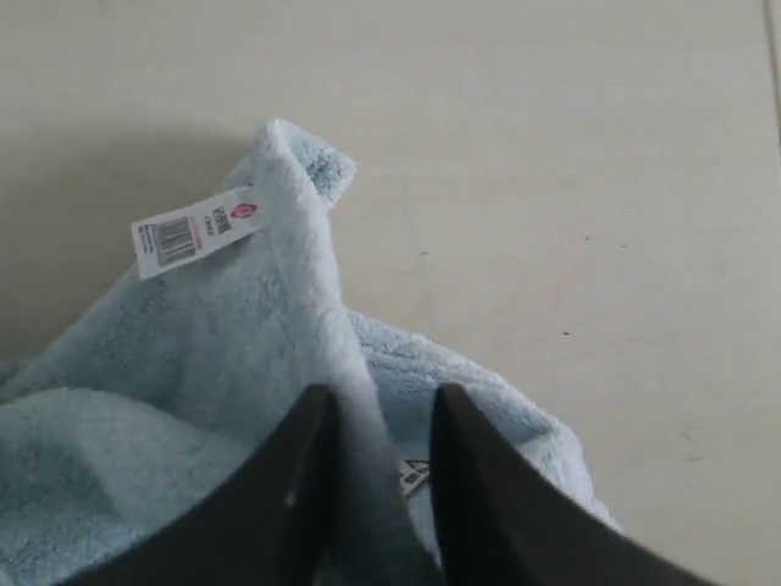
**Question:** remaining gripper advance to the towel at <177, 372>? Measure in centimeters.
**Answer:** 11.3 cm

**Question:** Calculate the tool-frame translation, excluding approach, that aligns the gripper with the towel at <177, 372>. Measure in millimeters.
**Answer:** 85 mm left, then 52 mm down

